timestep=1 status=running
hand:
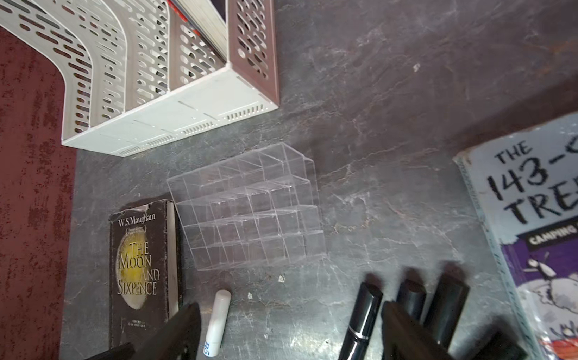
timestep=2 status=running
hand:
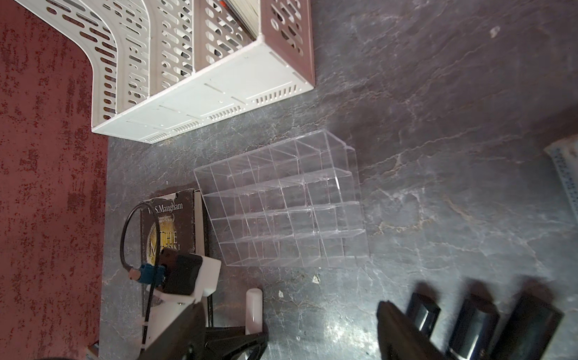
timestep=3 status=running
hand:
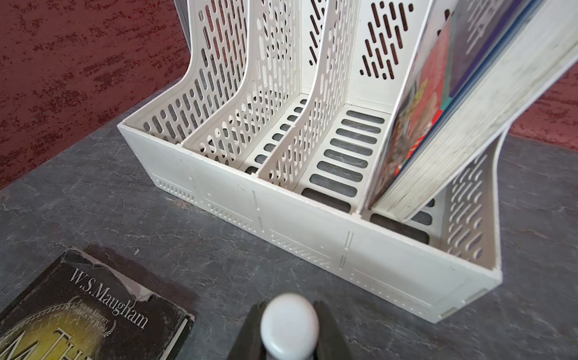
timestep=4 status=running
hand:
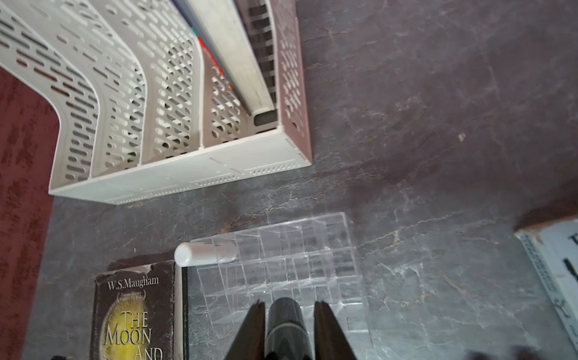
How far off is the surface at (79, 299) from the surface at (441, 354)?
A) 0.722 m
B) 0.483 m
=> B
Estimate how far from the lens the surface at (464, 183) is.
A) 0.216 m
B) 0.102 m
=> A
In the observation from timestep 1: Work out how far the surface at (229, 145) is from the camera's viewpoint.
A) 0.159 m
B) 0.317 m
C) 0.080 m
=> B
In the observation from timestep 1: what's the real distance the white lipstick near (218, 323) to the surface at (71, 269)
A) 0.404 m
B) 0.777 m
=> A
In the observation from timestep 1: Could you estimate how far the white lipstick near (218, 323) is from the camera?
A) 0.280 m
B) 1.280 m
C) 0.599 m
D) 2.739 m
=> A
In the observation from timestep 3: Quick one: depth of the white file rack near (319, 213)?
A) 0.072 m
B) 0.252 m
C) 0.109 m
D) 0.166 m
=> D
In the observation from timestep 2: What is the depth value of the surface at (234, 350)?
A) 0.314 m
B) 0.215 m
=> B
